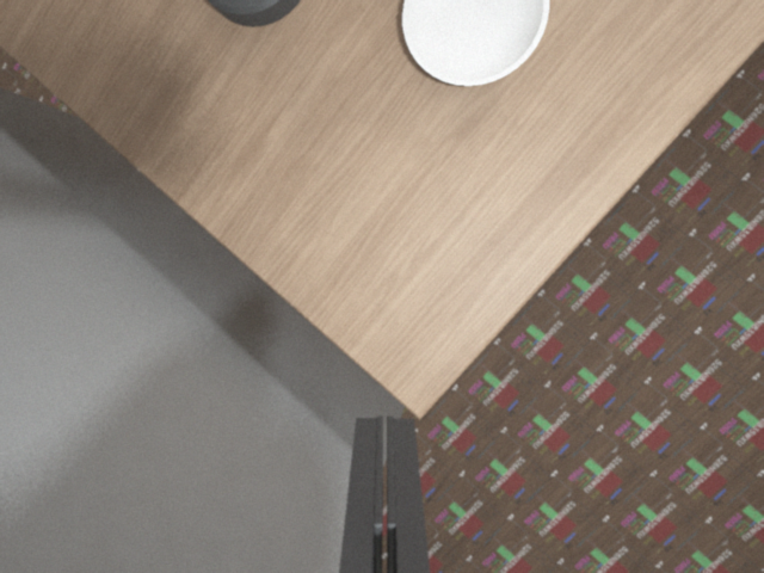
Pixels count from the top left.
<question>To grab the bowl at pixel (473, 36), do I steer left or right? Answer in a sentence.</question>
<answer>To grasp the bowl, the jaws have to slide right.</answer>
<question>in gripper-cam coordinates, is the bowl an up move or a down move? Answer in a sentence.</question>
<answer>To aim directly at the bowl, the end effector must shift, in its own camera frame, up.</answer>
<question>The spot at pixel (196, 340) within 4.5 inches of the fingers' ends?</question>
<answer>no</answer>
<question>From the camera's perspective on the wrist, up or down to point at the spot at pixel (456, 137)? Answer in a sentence.</question>
<answer>In my own camera frame, to point at the spot at pixel (456, 137) I have to go up.</answer>
<question>Please check if the fingers are aligned to the spot at pixel (96, 530) within 2 inches.</question>
<answer>no</answer>
<question>Relative to the TCP, is the spot at pixel (456, 137) off to the right?</question>
<answer>yes</answer>
